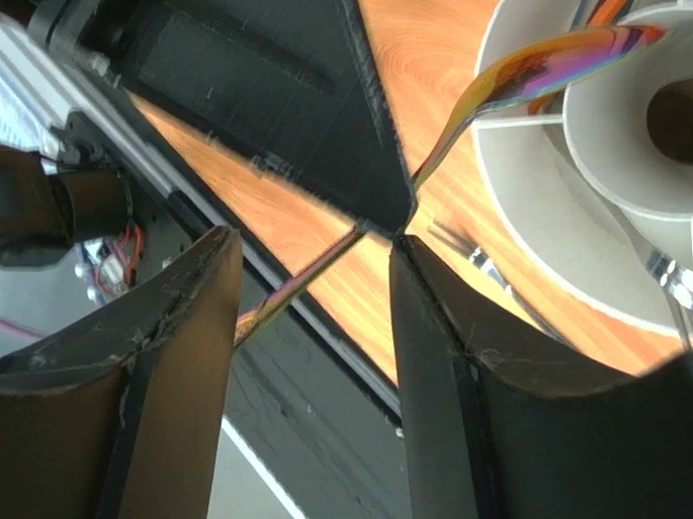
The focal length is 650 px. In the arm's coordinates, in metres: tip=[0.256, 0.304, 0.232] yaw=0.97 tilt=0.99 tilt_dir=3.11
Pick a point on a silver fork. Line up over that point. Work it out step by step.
Silver fork: at (462, 245)
Spot straight below the gripper: (548, 176)
Error right in the image ≈ -0.074 m
Error up in the image ≈ -0.051 m
Image right, in the arm's axes = (cos(yaw), sin(yaw)) = (cos(0.97), sin(0.97)) = (0.565, 0.825)
Image up, in the arm's axes = (-sin(yaw), cos(yaw)) = (-0.825, 0.565)
Move = error right · image right + error up · image up = -0.074 · (0.565, 0.825) + (-0.051) · (-0.825, 0.565) = (0.000, -0.090) m
Target = tip + move = (0.256, 0.304) + (0.000, -0.090) = (0.256, 0.214) m
Length of the move = √(0.000² + (-0.090)²) = 0.090 m
Already lined up (within 0.02 m)? 0.090 ≥ 0.02, so no
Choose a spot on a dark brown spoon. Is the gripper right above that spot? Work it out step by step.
Dark brown spoon: at (691, 108)
Spot straight below the gripper: (548, 176)
Error right in the image ≈ 0.048 m
Error up in the image ≈ 0.027 m
Image right, in the arm's axes = (cos(yaw), sin(yaw)) = (cos(0.97), sin(0.97)) = (0.565, 0.825)
Image up, in the arm's axes = (-sin(yaw), cos(yaw)) = (-0.825, 0.565)
Move = error right · image right + error up · image up = 0.048 · (0.565, 0.825) + 0.027 · (-0.825, 0.565) = (0.005, 0.055) m
Target = tip + move = (0.256, 0.304) + (0.005, 0.055) = (0.261, 0.359) m
Length of the move = √(0.005² + 0.055²) = 0.055 m
Lined up (within 0.02 m)? 0.055 ≥ 0.02, so no
